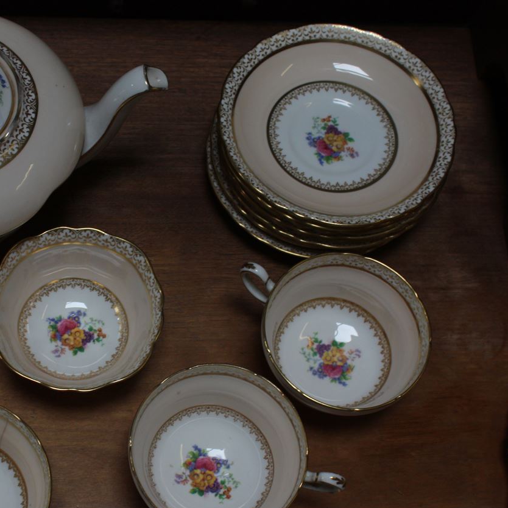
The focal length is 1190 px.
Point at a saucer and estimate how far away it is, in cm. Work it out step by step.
Location: (335, 125)
Opposite edges: (223, 94), (450, 157)
Size in pixels = sqrt((450 - 223)^2 + (157 - 94)^2) = 236 px
True size: about 14.3 cm
Distance from the camera = focal length * true size / size in pixels = 1190 * 14.3 / 236 = 72.1 cm
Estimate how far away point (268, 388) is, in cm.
64.9
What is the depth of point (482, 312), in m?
0.71
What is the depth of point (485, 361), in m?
0.70
